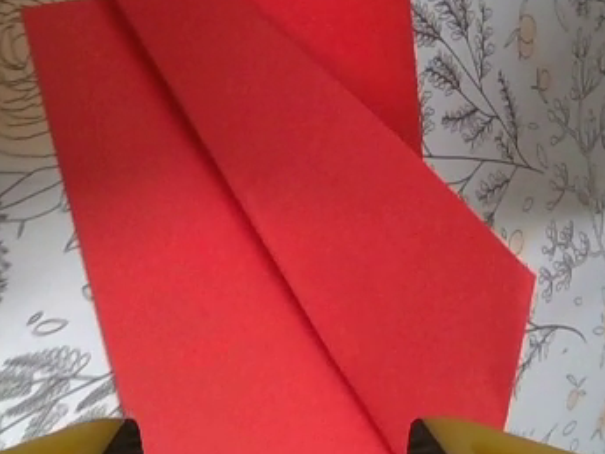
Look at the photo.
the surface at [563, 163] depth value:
10 in.
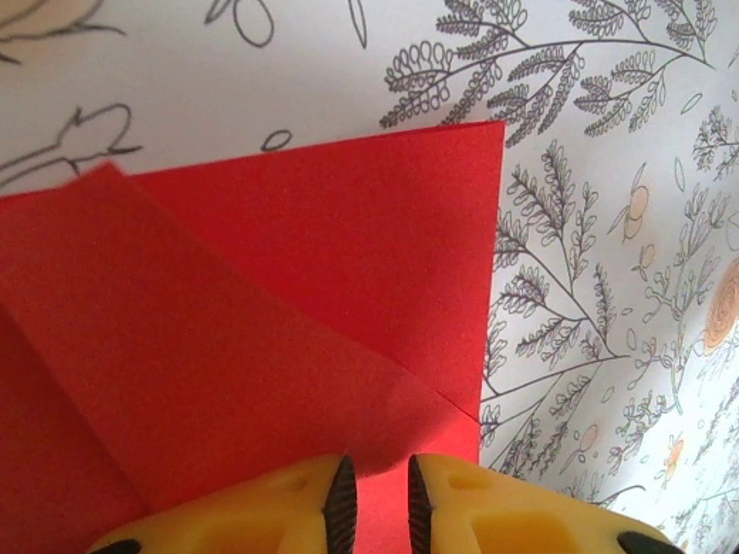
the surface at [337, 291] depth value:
3 in.
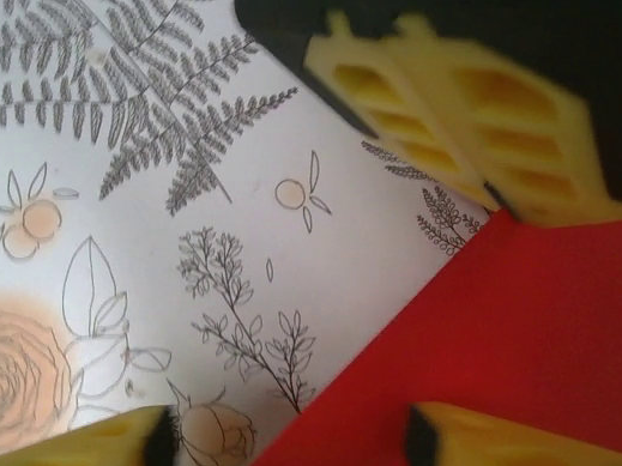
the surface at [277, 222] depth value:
5 in.
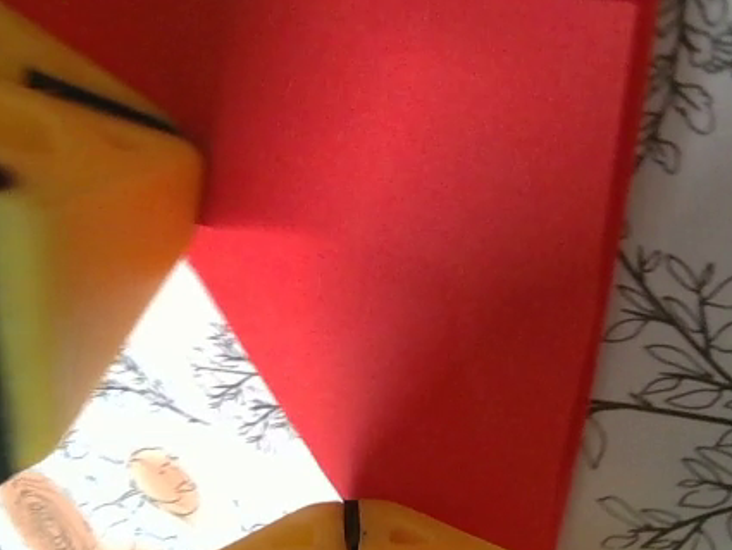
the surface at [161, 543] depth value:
6 in.
